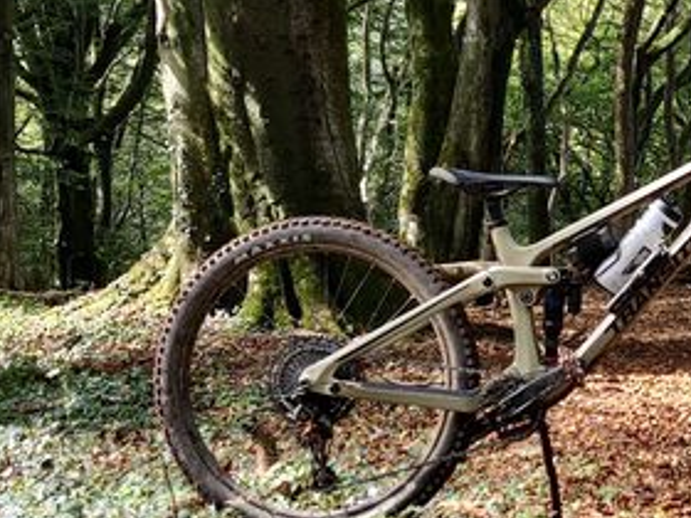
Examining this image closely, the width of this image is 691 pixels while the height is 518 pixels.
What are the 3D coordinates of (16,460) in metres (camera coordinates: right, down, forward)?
(-1.11, 0.71, 5.46)

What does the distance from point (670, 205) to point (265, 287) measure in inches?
79.4

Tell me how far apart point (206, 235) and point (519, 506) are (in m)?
6.56

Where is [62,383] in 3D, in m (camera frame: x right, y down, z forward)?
(-1.28, 0.59, 7.27)

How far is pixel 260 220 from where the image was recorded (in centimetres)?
904

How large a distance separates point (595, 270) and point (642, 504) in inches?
39.3

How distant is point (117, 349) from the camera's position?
8705mm

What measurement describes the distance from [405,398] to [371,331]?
0.78ft

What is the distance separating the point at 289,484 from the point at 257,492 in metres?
0.10

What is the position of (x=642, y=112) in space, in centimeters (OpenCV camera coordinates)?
(524, -260, 2443)

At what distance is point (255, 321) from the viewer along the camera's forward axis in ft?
15.7

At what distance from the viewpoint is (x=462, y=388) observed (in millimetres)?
3896

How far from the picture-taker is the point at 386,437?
4106mm

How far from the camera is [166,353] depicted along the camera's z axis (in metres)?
4.38

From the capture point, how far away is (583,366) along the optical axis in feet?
12.5

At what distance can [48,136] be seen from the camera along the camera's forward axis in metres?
19.2

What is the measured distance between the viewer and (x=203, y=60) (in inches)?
397
